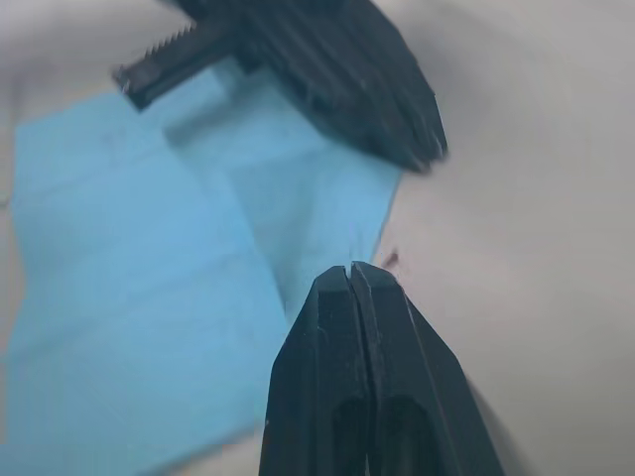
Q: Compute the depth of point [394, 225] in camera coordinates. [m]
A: 0.128
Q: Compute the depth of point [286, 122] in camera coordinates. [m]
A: 0.146
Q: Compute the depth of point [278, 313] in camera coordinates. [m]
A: 0.108
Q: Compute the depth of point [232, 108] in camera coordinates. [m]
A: 0.154
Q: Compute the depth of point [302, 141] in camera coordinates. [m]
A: 0.141
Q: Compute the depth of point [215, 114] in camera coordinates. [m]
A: 0.153
